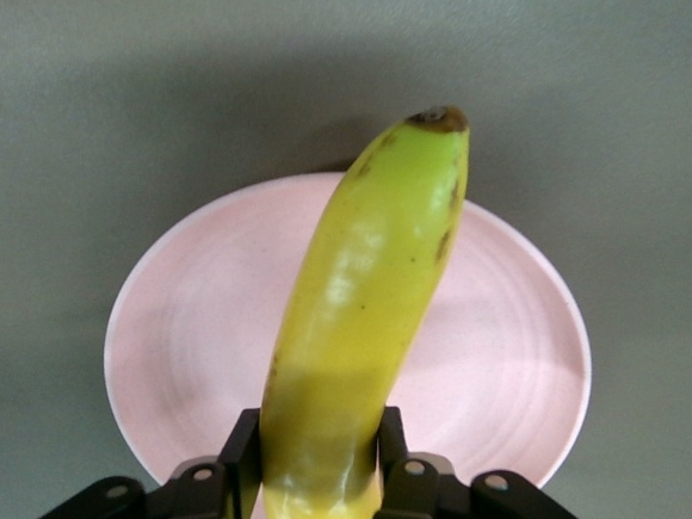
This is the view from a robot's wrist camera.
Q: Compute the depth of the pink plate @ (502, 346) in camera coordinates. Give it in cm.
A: 19.2
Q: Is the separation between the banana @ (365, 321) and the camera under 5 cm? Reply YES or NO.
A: NO
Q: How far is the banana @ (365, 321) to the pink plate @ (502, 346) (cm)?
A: 9.8
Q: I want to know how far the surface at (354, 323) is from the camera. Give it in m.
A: 0.118
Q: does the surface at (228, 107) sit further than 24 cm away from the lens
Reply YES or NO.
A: NO
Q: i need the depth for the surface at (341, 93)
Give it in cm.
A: 16.4
